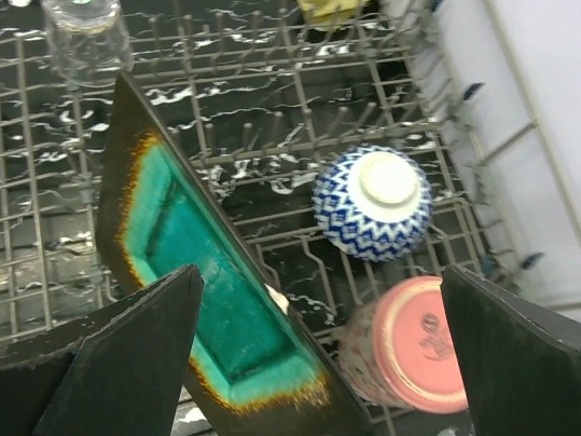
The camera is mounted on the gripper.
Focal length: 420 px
Moving left or right — which one takes the gripper toward the dish rack near (292, 92)?
Left.
Which direction in the image, down or up, should the blue patterned bowl near (371, 199) be moved toward the dish rack near (292, 92)?
Up.
Pretend the robot grabs the dish rack near (292, 92) and brings it to the pink cup. Does the gripper carry it left or right in the frame?
Right.
Say whether the dish rack near (292, 92) appears up or down from the pink cup in the image.
Up.
Which way, closer to the camera or farther from it, must the dish rack near (292, 92) be carried to arrive at the pink cup?
Closer.
